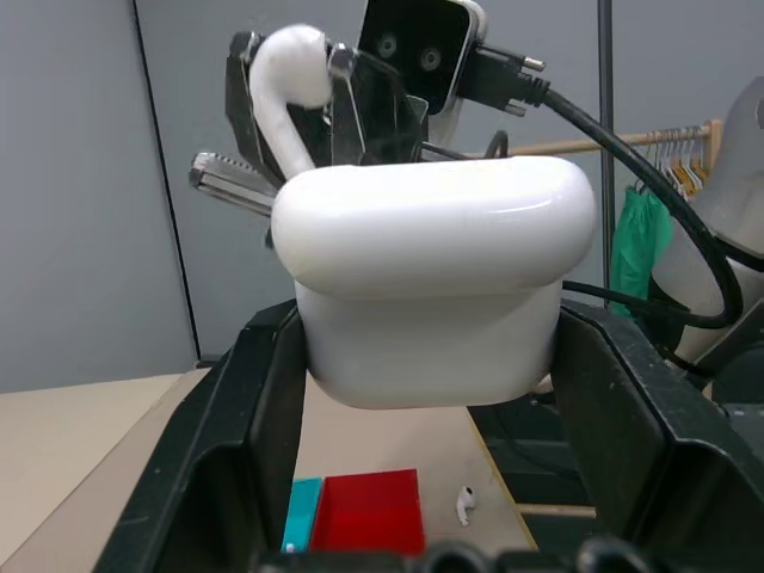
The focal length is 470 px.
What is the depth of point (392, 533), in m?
0.326
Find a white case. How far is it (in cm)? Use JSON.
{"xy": [431, 281], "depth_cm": 7.2}
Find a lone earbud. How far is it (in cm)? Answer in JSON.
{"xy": [464, 505], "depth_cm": 34.5}
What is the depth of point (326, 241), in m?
0.069
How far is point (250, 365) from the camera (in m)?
0.073
